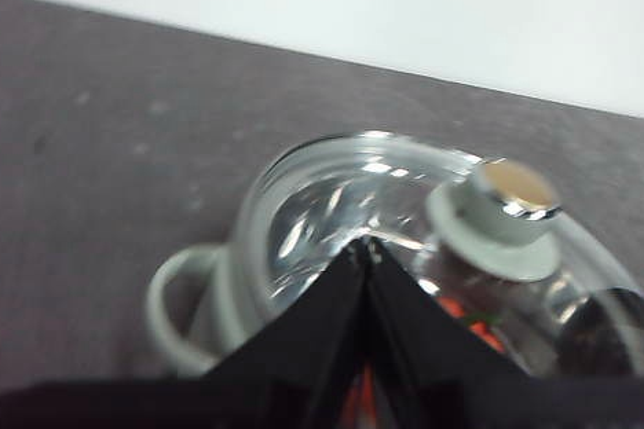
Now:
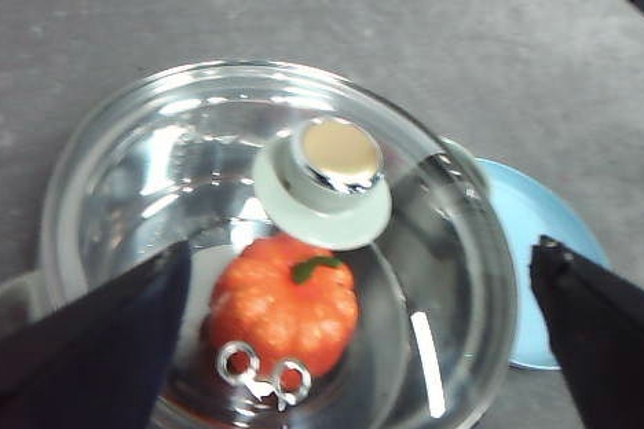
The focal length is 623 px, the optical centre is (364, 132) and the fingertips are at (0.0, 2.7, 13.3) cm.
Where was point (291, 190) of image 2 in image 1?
[465, 217]
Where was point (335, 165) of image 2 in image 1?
[512, 194]
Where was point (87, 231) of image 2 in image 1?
[271, 239]
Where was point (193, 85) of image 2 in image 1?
[381, 152]
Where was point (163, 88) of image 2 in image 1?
[355, 148]
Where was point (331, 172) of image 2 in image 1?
[508, 198]
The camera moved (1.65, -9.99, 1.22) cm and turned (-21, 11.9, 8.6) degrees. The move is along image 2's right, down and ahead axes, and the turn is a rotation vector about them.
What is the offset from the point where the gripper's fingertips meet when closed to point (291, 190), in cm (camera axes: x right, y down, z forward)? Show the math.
Same point in image 1: (465, 217)
Lens distortion: small
Corrected for the turn = (465, 217) rotated by (21, -11.9, -8.6) degrees = (329, -21)
Disparity in y = -21 - 190 = -211 px
Pixels from centre = -21 - 132 = -153 px
Depth = (focal length * move down - pixels from centre * move ahead) / disparity = (623 * (-9.99) - (-153) * 1.22) / (-211) = (-6223.77 - (-186.66)) / (-211) = -6037.11 / (-211) = 28.6 cm
Right of the camera = (x - centre x) * depth / focal length = (291 - 364) * 28.6 / 623 = -3.4 cm
Down from the camera = (y - centre y) * depth / focal length = (190 - 132) * 28.6 / 623 = 2.7 cm
From the fingertips = (right, down, depth) - fingertips = (-3.4, 2.7, 28.6) - (0.0, 2.7, 13.3) = (-3.4, 0.0, 15.3) cm
Would the fingertips close on that exact spot? no
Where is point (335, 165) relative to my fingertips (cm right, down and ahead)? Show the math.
Same point in image 1: (512, 194)
Lens distortion: small
Corrected for the turn = (512, 194) rotated by (21, -11.9, -8.6) degrees = (372, -51)
Disparity in y = -51 - 165 = -216 px
Pixels from centre = -51 - 132 = -183 px
Depth = (focal length * move down - pixels from centre * move ahead) / disparity = (623 * (-9.99) - (-183) * 1.22) / (-216) = (-6223.77 - (-223.26)) / (-216) = -6000.51 / (-216) = 27.8 cm
Right of the camera = (x - centre x) * depth / focal length = (335 - 364) * 27.8 / 623 = -1.3 cm
Down from the camera = (y - centre y) * depth / focal length = (165 - 132) * 27.8 / 623 = 1.5 cm
From the fingertips = (right, down, depth) - fingertips = (-1.3, 1.5, 27.8) - (0.0, 2.7, 13.3) = (-1.3, -1.2, 14.5) cm
Would the fingertips close on that exact spot? no
